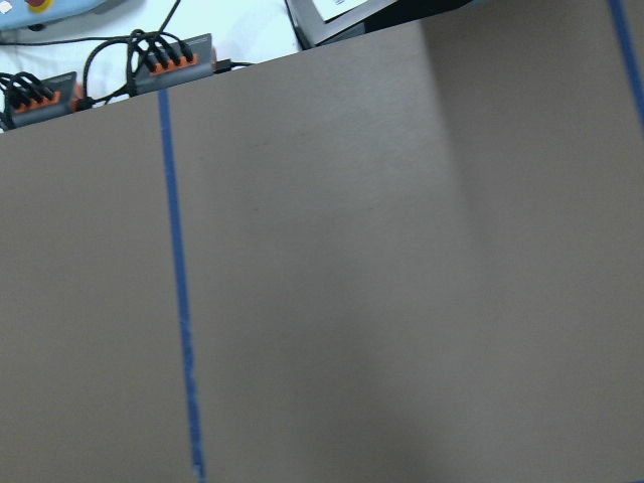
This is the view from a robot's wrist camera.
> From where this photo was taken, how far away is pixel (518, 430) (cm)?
35.6 centimeters.
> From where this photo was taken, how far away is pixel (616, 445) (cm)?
34.6 centimeters.
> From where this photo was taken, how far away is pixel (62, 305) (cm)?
42.4 centimeters.
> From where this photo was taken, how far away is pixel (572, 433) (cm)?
35.1 centimeters.
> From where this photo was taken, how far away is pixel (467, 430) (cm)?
36.1 centimeters.
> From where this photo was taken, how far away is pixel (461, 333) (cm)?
37.3 centimeters.
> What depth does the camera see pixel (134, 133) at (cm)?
44.4 centimeters.
